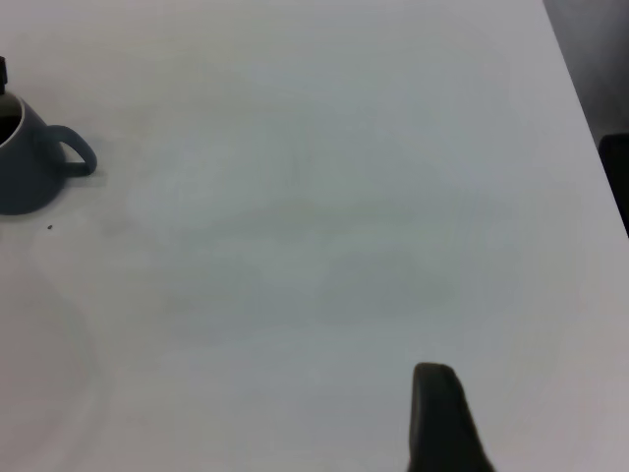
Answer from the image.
Would you say pixel x=247, y=168 sits under 140 centimetres away from the camera?
A: No
B: Yes

B

Depth reading at pixel x=603, y=222?
A: 112.9 centimetres
B: 54.8 centimetres

B

Check whether pixel x=497, y=79 lies at a greater depth than pixel x=22, y=202.
A: No
B: Yes

B

Q: distance between pixel x=22, y=202 and pixel x=497, y=79?
A: 48.7 centimetres
B: 27.1 centimetres

A

